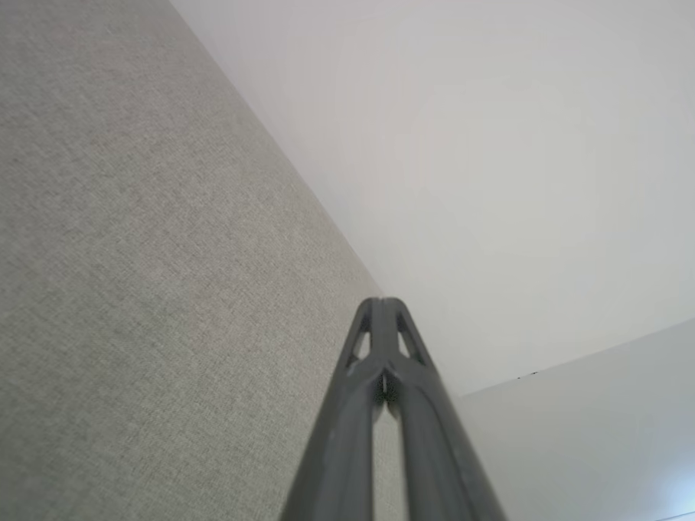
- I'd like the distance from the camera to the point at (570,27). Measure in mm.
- around 450 mm
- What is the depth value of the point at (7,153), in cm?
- around 17.4 cm
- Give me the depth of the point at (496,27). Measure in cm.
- around 47.1 cm
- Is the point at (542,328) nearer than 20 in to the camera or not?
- no
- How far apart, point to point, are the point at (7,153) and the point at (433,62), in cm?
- around 48.9 cm
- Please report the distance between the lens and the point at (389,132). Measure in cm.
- around 57.5 cm
